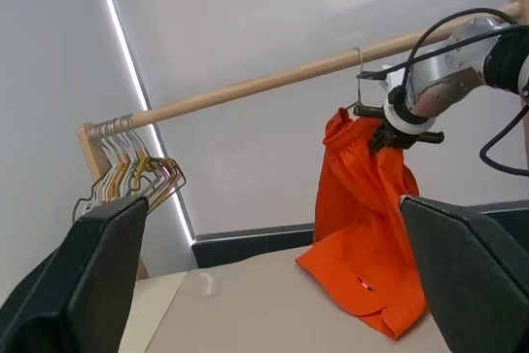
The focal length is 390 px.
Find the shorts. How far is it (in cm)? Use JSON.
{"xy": [367, 218], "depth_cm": 65.2}
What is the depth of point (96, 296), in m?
0.070
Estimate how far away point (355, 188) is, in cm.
59.3
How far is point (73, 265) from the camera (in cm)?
6.8
